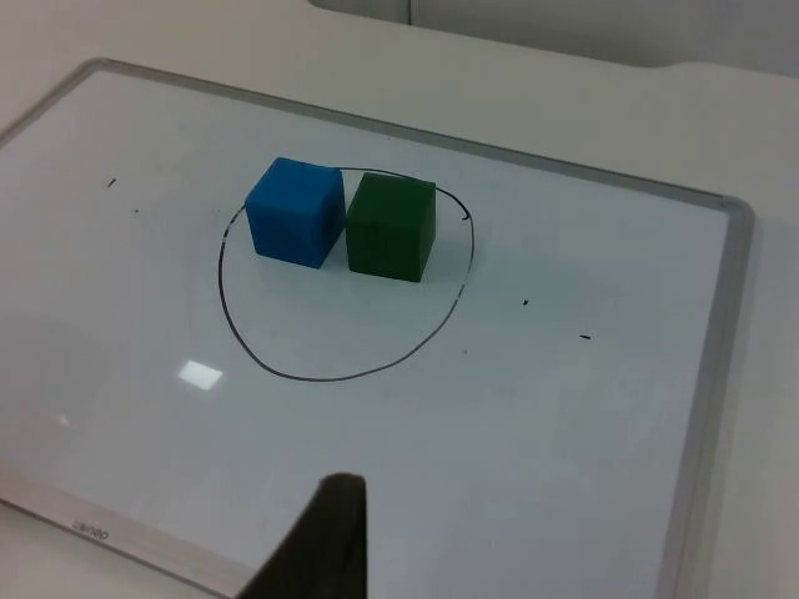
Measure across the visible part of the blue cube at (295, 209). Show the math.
True span ~ 6.6 cm
Edges: (284, 259), (306, 163)
Apparent span = sqrt((306 - 284)**2 + (259 - 163)**2) = 98 px
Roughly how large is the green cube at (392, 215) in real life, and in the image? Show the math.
True span ~ 6.5 cm
Edges: (383, 275), (398, 178)
Apparent span = sqrt((398 - 383)**2 + (275 - 178)**2) = 98 px
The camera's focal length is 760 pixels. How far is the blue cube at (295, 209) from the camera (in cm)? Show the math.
Distance from the camera = focal length * true span / apparent span = 760 * 6.6 / 98 = 51.2 cm
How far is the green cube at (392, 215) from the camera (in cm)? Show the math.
Distance from the camera = focal length * true span / apparent span = 760 * 6.5 / 98 = 50.4 cm
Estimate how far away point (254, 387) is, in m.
0.46
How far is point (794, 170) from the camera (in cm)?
58.2
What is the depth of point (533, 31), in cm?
74.5
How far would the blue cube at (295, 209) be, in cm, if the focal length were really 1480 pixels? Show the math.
Distance from the camera = focal length * true span / apparent span = 1480 * 6.6 / 98 = 99.7 cm
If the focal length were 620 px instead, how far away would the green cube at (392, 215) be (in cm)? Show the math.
Distance from the camera = focal length * true span / apparent span = 620 * 6.5 / 98 = 41.1 cm
